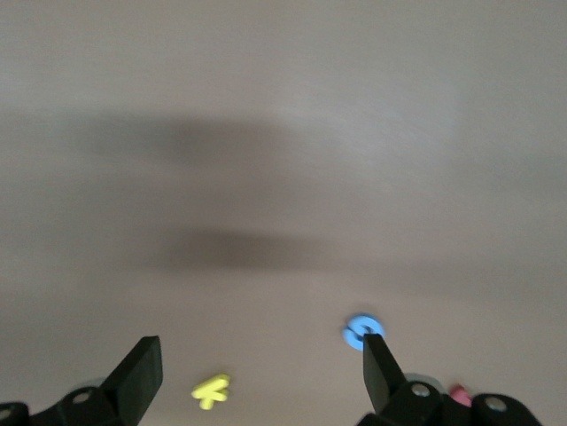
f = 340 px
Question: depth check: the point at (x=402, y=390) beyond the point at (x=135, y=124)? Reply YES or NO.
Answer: NO

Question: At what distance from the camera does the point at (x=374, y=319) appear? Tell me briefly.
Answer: Estimated at 297 mm.

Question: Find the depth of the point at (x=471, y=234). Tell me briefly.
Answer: I'd estimate 278 mm.

